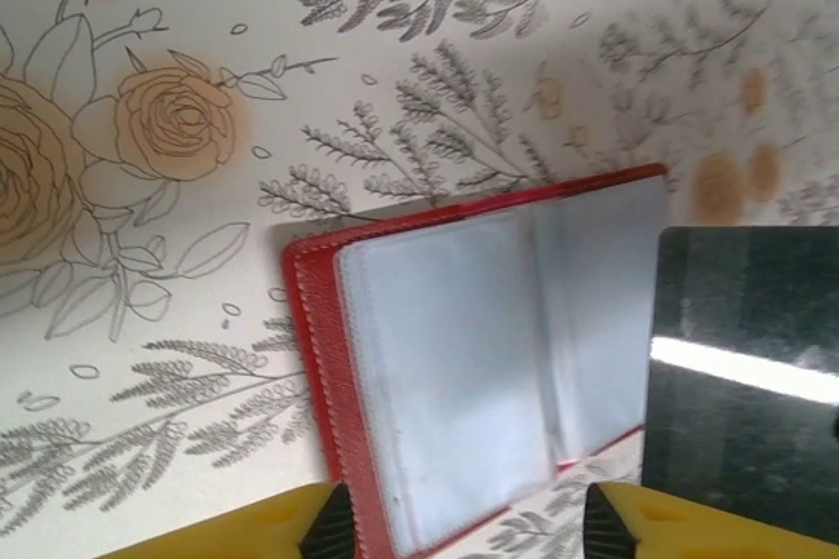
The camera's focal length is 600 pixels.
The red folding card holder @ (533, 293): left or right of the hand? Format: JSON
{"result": "right"}
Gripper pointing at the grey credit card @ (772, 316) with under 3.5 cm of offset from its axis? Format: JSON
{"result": false}
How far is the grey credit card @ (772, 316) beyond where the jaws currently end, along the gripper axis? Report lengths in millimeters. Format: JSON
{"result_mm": 50}
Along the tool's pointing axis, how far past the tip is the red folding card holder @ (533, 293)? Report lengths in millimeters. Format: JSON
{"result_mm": 109}
